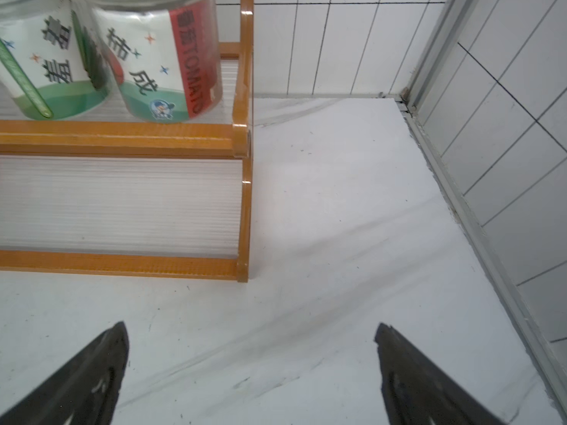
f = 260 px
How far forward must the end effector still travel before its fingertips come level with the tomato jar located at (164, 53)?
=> It's 119 millimetres.
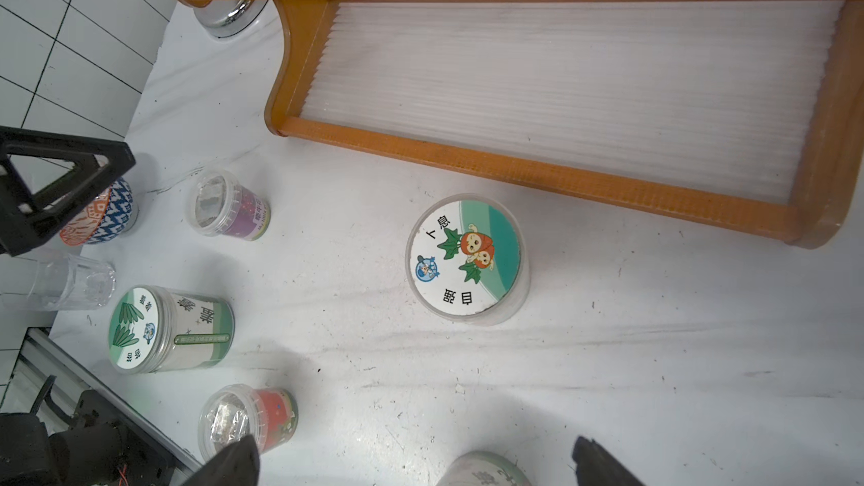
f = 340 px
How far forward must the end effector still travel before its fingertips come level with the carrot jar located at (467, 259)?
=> It's 146 millimetres.
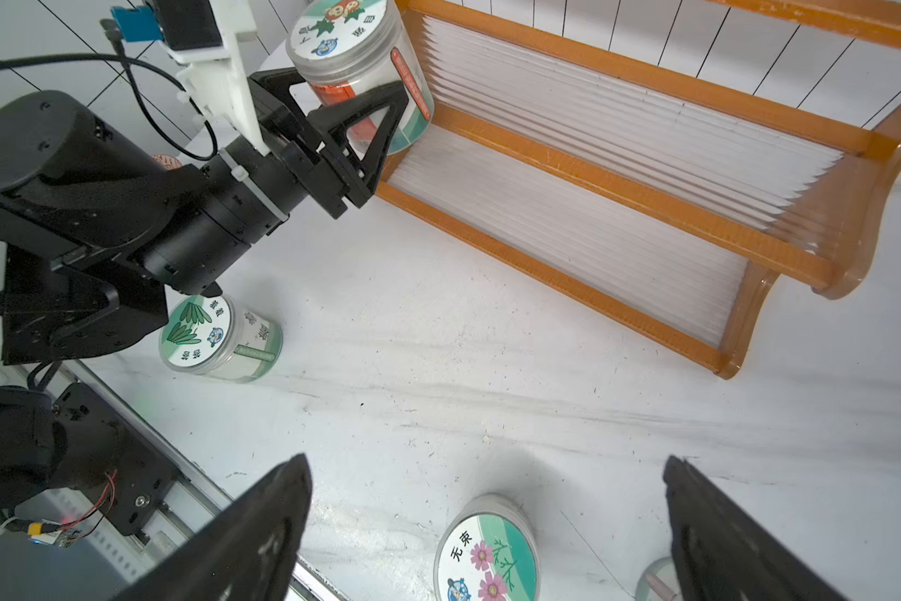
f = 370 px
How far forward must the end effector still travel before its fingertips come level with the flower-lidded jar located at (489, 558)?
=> It's 100 millimetres.
